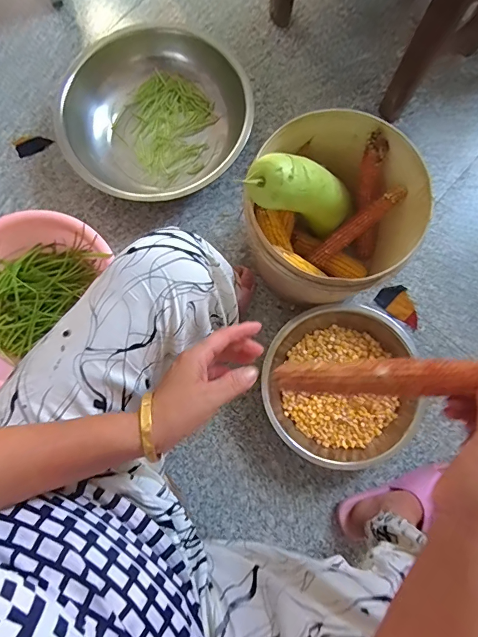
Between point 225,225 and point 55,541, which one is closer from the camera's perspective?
point 55,541

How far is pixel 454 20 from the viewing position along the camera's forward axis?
0.655 meters

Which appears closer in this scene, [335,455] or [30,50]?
[335,455]

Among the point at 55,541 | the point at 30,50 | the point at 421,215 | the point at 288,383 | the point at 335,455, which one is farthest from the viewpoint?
the point at 30,50

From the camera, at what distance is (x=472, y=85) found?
902 mm

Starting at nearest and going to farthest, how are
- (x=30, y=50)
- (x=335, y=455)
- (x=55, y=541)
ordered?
(x=55, y=541) < (x=335, y=455) < (x=30, y=50)

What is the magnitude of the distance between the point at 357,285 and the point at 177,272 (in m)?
0.299

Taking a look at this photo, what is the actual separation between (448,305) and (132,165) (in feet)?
2.332

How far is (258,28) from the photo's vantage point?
942 millimetres

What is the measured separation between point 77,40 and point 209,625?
113.4cm

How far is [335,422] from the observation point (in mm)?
746

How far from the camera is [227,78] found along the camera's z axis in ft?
2.576

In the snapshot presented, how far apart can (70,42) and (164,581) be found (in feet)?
3.583

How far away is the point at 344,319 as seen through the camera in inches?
30.68

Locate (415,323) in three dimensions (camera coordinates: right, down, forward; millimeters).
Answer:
(346, 9, 810)

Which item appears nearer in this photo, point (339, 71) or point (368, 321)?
point (368, 321)

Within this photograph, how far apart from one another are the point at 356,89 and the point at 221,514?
0.920 m

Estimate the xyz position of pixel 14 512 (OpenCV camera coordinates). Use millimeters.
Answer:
(-179, 155, 329)

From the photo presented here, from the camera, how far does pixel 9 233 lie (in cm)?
77.3

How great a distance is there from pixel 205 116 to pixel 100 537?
83.9cm

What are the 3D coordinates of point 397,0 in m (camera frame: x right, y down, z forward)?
(0.360, -0.722, 0.938)

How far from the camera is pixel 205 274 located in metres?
0.403

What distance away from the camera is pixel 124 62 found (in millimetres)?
815
